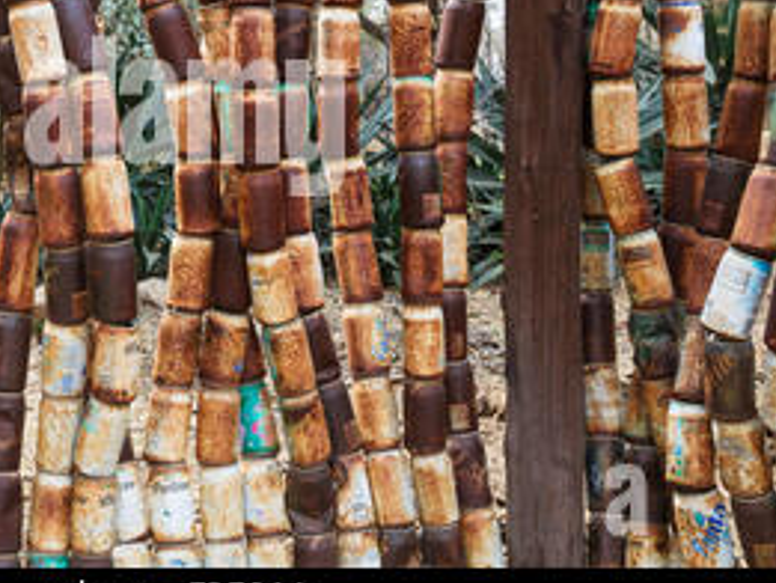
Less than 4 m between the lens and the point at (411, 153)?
yes

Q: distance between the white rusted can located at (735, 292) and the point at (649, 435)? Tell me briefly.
Roughly 0.36 m in a straight line.

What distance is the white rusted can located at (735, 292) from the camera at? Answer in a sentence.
Its depth is about 2.34 m.

